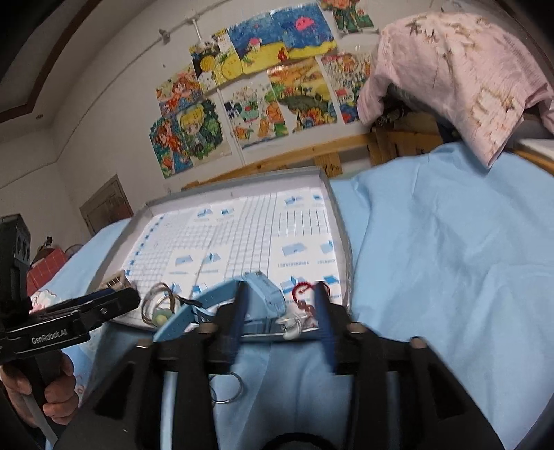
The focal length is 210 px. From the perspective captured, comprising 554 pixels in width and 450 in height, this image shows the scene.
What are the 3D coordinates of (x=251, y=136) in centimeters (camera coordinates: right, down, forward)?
(-13.9, -49.2, 99.5)

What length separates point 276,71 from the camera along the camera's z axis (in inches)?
32.11

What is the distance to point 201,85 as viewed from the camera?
2.912ft

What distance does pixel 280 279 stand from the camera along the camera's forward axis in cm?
20.4

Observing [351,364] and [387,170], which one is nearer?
[351,364]

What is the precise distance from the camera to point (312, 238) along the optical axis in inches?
9.40

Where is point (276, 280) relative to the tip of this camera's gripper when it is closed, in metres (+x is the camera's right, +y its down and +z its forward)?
(-0.003, 0.009, 0.075)

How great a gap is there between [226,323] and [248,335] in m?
0.063

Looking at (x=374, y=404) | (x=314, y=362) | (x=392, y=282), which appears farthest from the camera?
(x=392, y=282)

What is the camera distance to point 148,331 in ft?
0.587

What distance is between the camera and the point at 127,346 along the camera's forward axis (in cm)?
16.7

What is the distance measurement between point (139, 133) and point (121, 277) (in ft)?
4.291

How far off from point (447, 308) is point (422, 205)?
131 millimetres

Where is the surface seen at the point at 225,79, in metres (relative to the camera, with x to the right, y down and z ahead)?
(-0.271, -0.793, 0.861)

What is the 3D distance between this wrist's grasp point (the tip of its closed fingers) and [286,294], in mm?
63

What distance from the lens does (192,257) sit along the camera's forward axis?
0.257m

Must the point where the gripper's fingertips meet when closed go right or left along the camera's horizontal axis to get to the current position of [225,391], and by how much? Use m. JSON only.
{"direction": "left", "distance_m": 0.038}

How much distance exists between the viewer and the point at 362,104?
72.2 cm

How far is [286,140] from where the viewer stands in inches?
38.68

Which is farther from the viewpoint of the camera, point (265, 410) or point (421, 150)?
point (421, 150)

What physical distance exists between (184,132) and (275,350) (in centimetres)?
122.6

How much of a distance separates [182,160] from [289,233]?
111.8 cm

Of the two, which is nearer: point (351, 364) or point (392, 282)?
point (351, 364)

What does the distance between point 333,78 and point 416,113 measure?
1.664ft

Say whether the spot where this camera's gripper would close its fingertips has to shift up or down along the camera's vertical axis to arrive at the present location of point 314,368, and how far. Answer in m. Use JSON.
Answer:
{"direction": "down", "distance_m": 0.050}

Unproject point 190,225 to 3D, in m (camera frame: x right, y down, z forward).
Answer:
(-0.138, -0.012, 0.314)

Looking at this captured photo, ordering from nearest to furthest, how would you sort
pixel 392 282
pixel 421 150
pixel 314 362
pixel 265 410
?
pixel 265 410 < pixel 314 362 < pixel 392 282 < pixel 421 150
